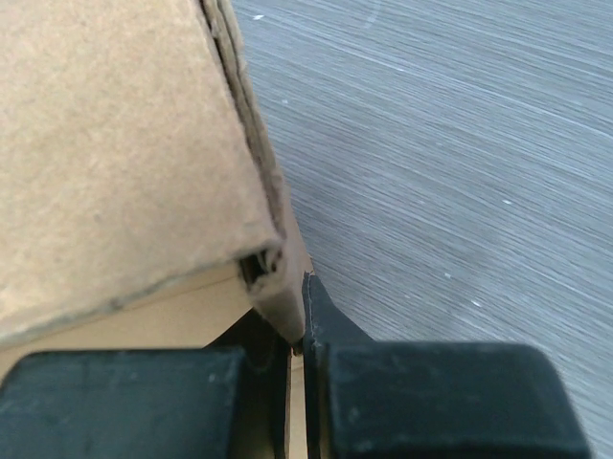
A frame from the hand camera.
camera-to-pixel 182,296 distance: 22.5cm
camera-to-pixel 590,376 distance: 19.5cm
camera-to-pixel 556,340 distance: 20.1cm
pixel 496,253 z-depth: 21.5cm
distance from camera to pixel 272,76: 26.1cm
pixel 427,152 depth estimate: 23.5cm
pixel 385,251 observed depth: 22.3cm
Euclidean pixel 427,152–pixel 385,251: 6.9cm
